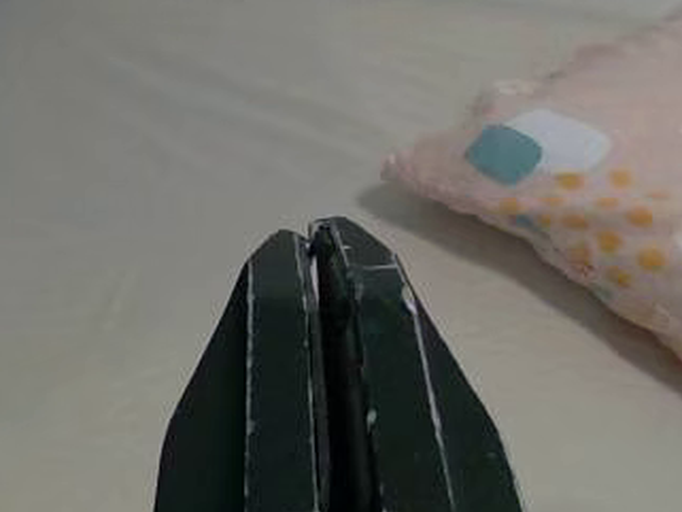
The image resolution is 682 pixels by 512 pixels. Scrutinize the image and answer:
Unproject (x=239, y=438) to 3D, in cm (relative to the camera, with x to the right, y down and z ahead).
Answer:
(-0.9, 1.6, 7.5)

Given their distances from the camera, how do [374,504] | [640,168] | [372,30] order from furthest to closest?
[372,30] > [640,168] > [374,504]

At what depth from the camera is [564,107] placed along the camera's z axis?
2.039 ft

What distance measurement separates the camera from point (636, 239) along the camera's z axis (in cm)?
56.0

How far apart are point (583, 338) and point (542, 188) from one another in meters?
0.108

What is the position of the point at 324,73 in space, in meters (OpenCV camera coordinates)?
(-0.017, -0.190, 0.889)

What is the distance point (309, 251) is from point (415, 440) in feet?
0.113

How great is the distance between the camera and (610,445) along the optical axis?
564 mm

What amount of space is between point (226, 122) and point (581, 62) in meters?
0.336

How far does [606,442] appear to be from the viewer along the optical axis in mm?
565

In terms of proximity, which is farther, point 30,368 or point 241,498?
point 30,368

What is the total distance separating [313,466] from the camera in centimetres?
7.1

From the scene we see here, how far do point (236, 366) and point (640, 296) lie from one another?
52.1 centimetres

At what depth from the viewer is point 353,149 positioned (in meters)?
0.799

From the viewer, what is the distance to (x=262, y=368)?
0.261 ft

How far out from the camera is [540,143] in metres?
0.607

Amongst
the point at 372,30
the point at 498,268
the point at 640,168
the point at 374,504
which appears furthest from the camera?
the point at 372,30

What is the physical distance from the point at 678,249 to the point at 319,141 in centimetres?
36.2

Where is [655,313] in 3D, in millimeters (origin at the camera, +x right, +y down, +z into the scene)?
(194, 34, 565)

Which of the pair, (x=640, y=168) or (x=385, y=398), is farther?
(x=640, y=168)

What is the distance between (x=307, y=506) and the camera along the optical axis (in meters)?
0.068

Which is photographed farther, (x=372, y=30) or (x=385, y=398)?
(x=372, y=30)
